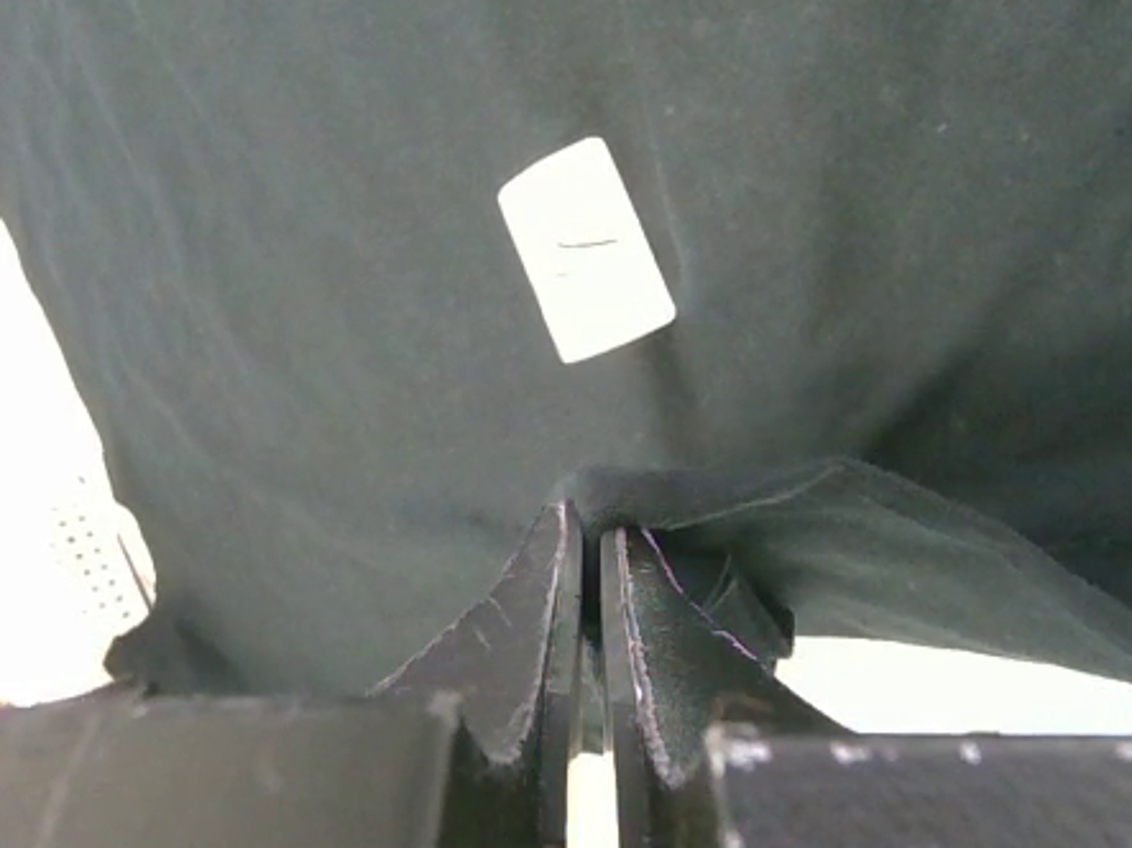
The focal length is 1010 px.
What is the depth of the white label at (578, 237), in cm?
26.3
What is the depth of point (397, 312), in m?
0.333
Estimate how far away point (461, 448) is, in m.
0.335
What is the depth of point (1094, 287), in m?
0.178
